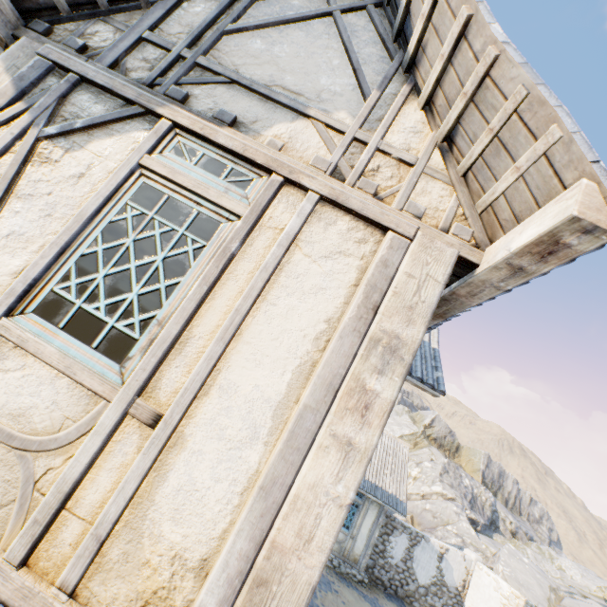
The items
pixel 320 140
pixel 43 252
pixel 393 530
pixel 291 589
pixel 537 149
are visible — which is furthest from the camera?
pixel 393 530

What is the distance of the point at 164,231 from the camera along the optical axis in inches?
84.6

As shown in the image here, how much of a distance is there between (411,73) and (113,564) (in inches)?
166

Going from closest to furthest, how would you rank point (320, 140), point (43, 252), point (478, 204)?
point (43, 252)
point (478, 204)
point (320, 140)

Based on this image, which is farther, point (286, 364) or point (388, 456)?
point (388, 456)

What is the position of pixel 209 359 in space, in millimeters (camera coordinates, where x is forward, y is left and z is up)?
(1875, 583, -349)

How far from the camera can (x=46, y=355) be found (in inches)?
72.6

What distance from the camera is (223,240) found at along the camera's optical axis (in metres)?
2.15

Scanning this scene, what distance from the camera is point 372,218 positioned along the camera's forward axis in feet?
7.25

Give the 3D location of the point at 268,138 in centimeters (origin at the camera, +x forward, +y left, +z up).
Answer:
(257, 29, 139)

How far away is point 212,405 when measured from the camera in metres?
1.84

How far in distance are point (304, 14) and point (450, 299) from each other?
3087mm

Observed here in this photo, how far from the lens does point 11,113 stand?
233cm

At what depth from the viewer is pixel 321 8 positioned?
3.07 meters

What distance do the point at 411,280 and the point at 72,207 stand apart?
2.46 m

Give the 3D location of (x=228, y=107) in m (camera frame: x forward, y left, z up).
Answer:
(2.64, 0.66, 1.70)

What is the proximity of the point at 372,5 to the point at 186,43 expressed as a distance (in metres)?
1.90

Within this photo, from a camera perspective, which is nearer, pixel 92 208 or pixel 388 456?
pixel 92 208

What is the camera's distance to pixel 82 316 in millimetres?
1949

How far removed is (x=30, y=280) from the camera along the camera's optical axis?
1.96 metres

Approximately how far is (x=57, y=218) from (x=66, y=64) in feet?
4.63

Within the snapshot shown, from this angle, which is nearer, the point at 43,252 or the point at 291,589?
the point at 291,589

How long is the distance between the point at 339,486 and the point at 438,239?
184 cm
